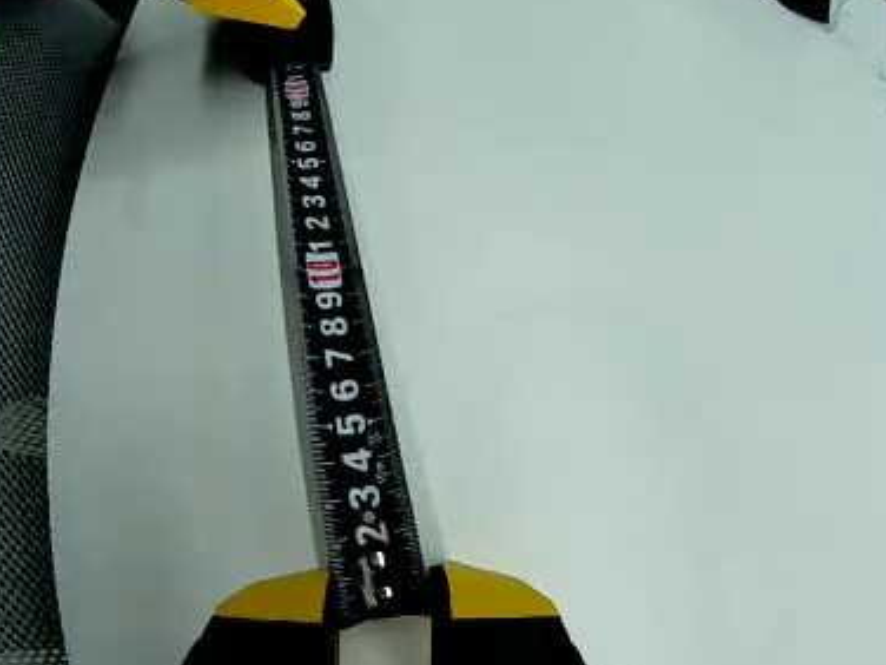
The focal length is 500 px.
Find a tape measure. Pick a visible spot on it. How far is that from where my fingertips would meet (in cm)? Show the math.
Where the fingertips would meet: pixel (401, 546), depth ≈ 12.5 cm
Tape measure: pixel (352, 453), depth ≈ 12.2 cm
Forward = object depth - fingertip depth = 12.2 - 12.5 = -0.3 cm
Right of the fingertips ≈ -1.3 cm
Down from the fingertips ≈ -2.8 cm
Total distance = √(forward² + right² + down²) = √((-0.3)² + (-1.3)² + (-2.8)²) = 3.1 cm
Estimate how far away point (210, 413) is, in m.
0.150
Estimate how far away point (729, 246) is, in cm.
16.6
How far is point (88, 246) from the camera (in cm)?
18.3
